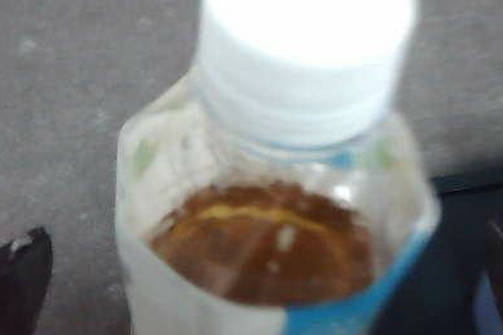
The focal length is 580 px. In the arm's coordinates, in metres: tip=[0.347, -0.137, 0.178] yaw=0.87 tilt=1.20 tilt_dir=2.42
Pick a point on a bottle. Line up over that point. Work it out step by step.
Bottle: at (273, 218)
Going straight down, the gripper lands at: (274, 241)
Gap right in the image ≈ -0.001 m
Gap up in the image ≈ 0.003 m
Image right, in the arm's axes = (cos(yaw), sin(yaw)) = (cos(0.87), sin(0.87)) = (0.645, 0.764)
Image up, in the arm's axes = (-sin(yaw), cos(yaw)) = (-0.764, 0.645)
Move = gap right × image right + gap up × image up = -0.001 × (0.645, 0.764) + 0.003 × (-0.764, 0.645) = (-0.003, 0.001) m
New position = tip + move = (0.347, -0.137) + (-0.003, 0.001) = (0.344, -0.136) m
Distance to move = √((-0.003)² + 0.001²) = 0.003 m
Lined up to begin with (within 0.02 m)? 0.003 < 0.02, so yes
